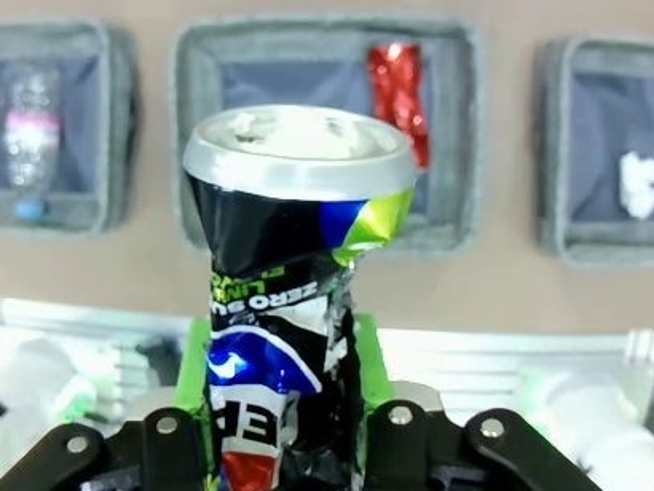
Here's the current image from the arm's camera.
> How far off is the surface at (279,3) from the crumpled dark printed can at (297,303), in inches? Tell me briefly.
~21 inches
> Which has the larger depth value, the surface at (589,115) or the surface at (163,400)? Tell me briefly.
The surface at (589,115) is further away.
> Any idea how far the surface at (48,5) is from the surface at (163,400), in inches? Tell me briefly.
About 24 inches apart.
